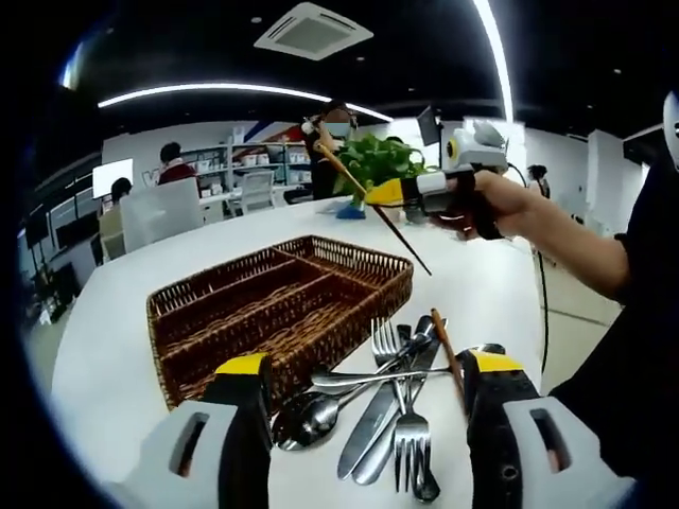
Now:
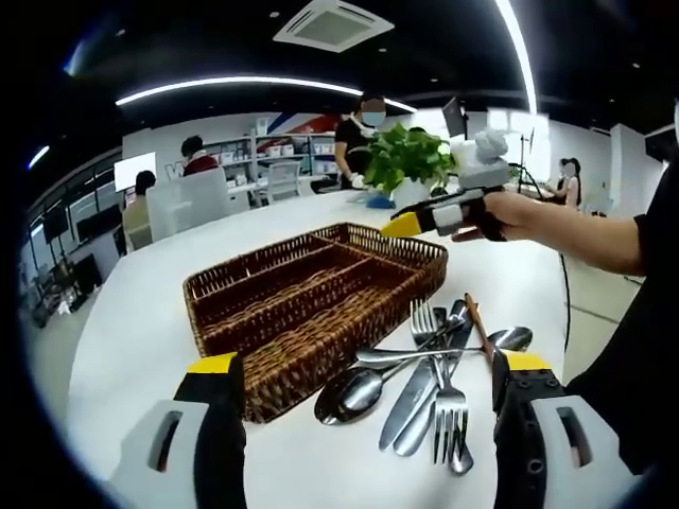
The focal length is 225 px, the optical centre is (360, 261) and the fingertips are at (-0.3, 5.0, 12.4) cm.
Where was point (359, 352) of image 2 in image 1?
[314, 376]
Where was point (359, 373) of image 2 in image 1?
[315, 398]
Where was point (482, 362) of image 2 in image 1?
[449, 384]
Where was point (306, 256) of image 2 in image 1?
[268, 271]
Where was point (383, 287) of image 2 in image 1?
[344, 305]
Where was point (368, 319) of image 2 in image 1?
[322, 341]
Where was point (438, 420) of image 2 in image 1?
[398, 449]
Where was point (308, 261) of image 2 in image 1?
[269, 277]
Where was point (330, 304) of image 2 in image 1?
[289, 323]
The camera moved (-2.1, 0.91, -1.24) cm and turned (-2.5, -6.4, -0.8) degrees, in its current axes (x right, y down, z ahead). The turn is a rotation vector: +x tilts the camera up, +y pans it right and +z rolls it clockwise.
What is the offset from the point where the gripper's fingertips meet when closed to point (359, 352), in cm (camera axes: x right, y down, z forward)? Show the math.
Match in image 1: (314, 376)
Lens distortion: too large to triangulate
Depth ~ 20.3 cm
Right of the camera ~ -0.2 cm
Down from the camera ~ 8.8 cm
From the fingertips = (right, down, depth) - fingertips = (-0.2, 8.8, 20.3) - (-0.3, 5.0, 12.4) = (0.1, 3.8, 7.9) cm
Between the fingers? no
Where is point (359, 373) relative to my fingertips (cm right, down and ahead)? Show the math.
Match in image 1: (315, 398)
Lens distortion: too large to triangulate
Depth ~ 18.1 cm
Right of the camera ~ -0.1 cm
Down from the camera ~ 10.0 cm
From the fingertips = (right, down, depth) - fingertips = (-0.1, 10.0, 18.1) - (-0.3, 5.0, 12.4) = (0.2, 5.0, 5.7) cm
Between the fingers? no
